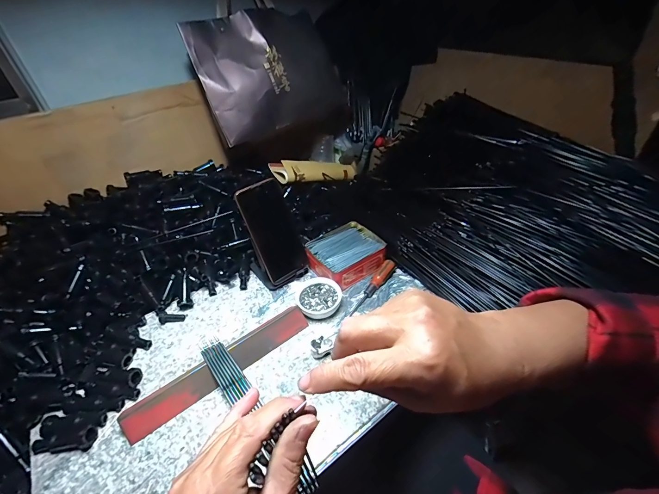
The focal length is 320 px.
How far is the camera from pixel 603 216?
1.517 feet

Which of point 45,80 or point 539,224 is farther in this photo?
point 45,80

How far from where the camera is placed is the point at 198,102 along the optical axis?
66.4 cm

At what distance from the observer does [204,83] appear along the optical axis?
58.2 cm

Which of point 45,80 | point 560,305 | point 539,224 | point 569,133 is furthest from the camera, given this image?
point 569,133

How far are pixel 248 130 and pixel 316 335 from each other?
41.6 centimetres

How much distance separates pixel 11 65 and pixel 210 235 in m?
0.43

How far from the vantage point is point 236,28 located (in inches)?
23.39

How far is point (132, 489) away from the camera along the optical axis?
0.35m

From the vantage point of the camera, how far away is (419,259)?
560mm

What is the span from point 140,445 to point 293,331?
22.9 centimetres

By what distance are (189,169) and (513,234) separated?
65.9 cm

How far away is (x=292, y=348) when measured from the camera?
0.47m

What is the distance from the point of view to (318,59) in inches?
28.27

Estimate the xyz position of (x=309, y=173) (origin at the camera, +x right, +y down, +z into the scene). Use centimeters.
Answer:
(-4.6, -16.8, 72.7)

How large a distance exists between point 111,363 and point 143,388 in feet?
0.21

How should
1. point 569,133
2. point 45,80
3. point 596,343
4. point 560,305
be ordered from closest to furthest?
point 596,343 < point 560,305 < point 45,80 < point 569,133

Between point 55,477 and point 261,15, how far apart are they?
31.16 inches

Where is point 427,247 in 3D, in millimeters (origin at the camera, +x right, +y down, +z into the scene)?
(176, 1, 572)

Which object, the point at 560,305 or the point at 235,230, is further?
the point at 235,230

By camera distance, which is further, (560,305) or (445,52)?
(445,52)

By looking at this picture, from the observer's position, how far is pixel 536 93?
0.66 metres

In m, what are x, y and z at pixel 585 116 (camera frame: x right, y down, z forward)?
(0.478, -0.244, 0.595)
